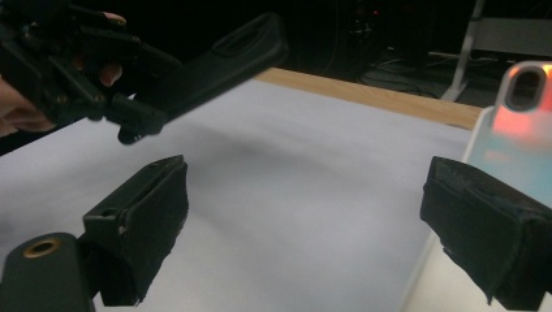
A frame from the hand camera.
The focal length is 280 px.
(1) What distance separates pixel [322, 207] from pixel [33, 51]? Give it in centimeters.
Solution: Roughly 26.2 cm.
(2) From this vantage point, how far off is pixel [322, 207]? Give it in centimeters.
Solution: Roughly 28.7 cm.
(3) farther from camera: pixel [117, 167] than pixel [546, 142]?
Solution: Yep.
(4) Is pixel [404, 151] more in the foreground than pixel [33, 51]?
Solution: Nope.
(5) In this image, which is closer: pixel [138, 156] or pixel [527, 99]?
Solution: Pixel [527, 99].
(6) Measure pixel [117, 167] to pixel [404, 151], straight line. Give it in centimeters.
Solution: Roughly 37.5 cm.
